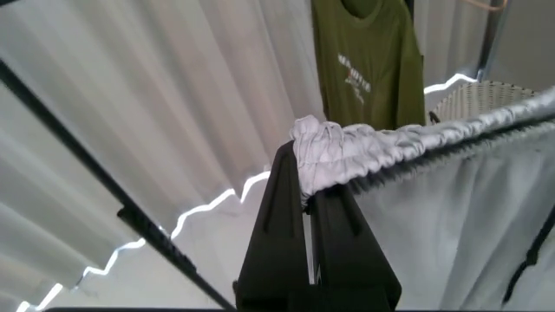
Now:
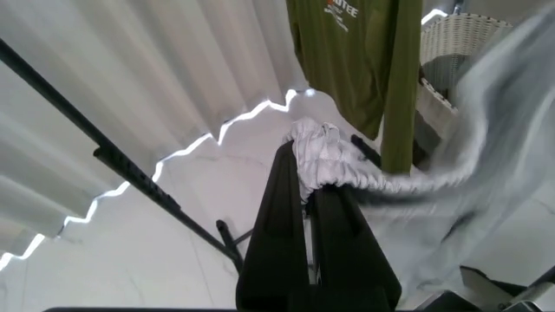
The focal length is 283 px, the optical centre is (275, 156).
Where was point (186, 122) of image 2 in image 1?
[211, 179]
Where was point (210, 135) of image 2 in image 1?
[233, 192]
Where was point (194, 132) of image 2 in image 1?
[218, 188]
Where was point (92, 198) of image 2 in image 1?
[113, 249]
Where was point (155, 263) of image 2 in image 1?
out of view
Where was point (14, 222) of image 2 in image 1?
[37, 270]
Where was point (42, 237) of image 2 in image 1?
[60, 288]
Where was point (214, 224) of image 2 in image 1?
[230, 286]
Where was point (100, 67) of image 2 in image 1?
[136, 126]
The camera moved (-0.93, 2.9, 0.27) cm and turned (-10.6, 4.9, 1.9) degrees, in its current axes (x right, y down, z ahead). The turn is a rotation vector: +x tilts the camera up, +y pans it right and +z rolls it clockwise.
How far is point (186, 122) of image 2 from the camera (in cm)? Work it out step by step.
Match in image 1: (211, 179)
Lens distortion: small
With the camera's turn undone = (211, 179) rotated by (10.6, -4.9, -1.9) degrees = (185, 129)
Disparity in y = 129 - 122 = 7 px, too small to triangulate
Estimated depth ≈ 140.4 cm
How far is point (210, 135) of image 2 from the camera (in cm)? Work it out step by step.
Match in image 1: (233, 192)
Lens distortion: small
With the camera's turn undone = (233, 192) rotated by (10.6, -4.9, -1.9) degrees = (209, 141)
Disparity in y = 141 - 135 = 6 px, too small to triangulate
Estimated depth ≈ 147.2 cm
